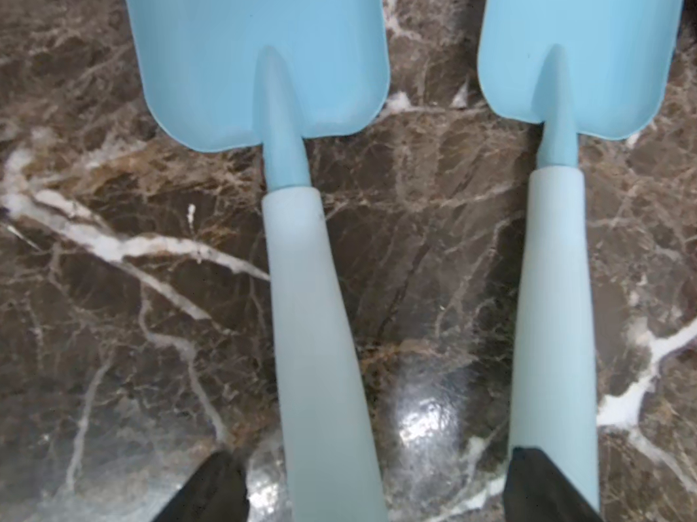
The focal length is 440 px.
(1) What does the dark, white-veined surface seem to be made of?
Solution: It seems to be made of polished marble or a similar veined stone.
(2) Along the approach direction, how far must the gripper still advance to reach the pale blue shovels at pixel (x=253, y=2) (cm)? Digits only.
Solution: 7.9
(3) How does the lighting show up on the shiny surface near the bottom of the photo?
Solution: It shows up as bright, white glare spots reflected off the surface.
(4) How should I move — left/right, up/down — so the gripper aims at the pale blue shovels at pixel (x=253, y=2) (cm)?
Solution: left by 3.7, then up by 8.4
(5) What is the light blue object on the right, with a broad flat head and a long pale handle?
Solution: It looks like a small toy-like shovel or spatula.
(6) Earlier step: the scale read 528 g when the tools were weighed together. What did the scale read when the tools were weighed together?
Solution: 528 g
